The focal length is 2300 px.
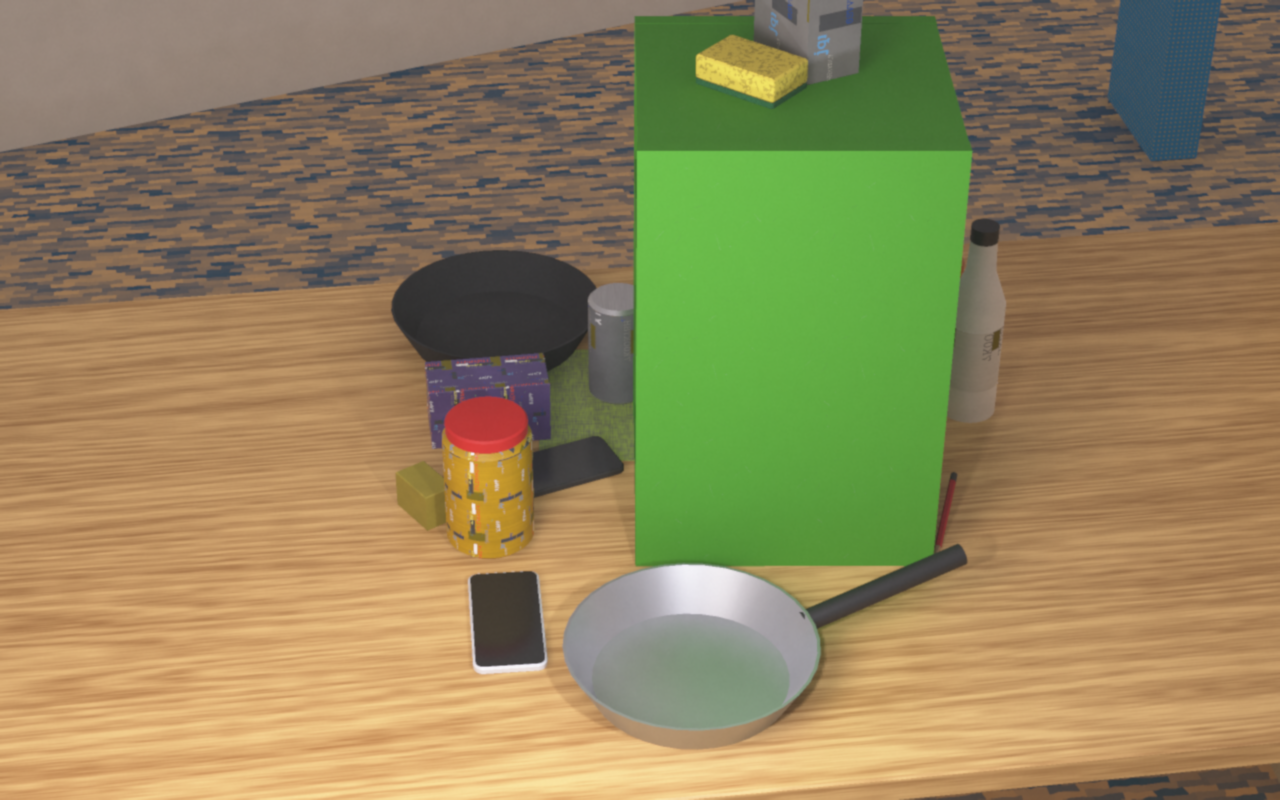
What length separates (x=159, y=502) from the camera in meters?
2.388

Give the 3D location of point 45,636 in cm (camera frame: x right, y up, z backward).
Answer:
(-57.2, -22.7, -220.8)

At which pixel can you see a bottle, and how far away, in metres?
(977, 329), 2.448 metres

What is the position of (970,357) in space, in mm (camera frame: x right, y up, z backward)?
(355, 46, -2469)

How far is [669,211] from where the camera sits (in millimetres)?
2073

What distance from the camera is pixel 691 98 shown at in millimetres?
2126

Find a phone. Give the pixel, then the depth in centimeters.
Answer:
(573, 465), 243.0 centimeters

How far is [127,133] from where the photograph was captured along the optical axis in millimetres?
4563

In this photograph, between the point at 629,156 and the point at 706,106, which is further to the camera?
the point at 629,156

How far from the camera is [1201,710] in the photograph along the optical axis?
83.79 inches

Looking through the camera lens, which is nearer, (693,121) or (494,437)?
(693,121)

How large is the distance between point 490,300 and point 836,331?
67.3 cm

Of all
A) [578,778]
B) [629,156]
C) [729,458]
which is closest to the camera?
[578,778]

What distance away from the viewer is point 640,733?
2072 millimetres

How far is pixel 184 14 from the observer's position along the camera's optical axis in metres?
4.522

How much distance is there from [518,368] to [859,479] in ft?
1.397

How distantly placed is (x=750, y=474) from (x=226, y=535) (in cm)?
54.3

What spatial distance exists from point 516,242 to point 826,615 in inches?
84.15

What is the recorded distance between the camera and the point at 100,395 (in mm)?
2552
